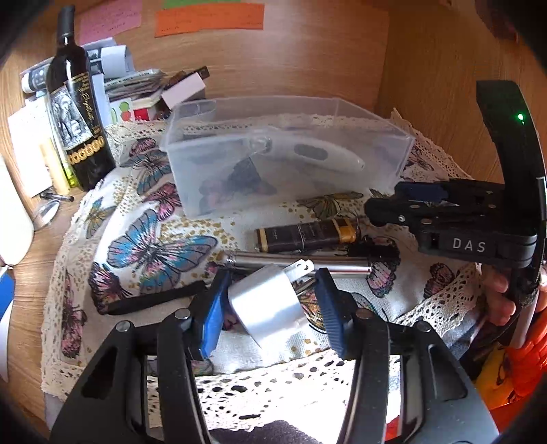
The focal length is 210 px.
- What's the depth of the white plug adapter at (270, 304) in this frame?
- 3.4 inches.
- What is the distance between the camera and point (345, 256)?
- 5.8 inches.
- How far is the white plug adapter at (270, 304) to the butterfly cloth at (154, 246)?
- 4.6 inches.
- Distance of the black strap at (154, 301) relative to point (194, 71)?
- 13.8 inches.
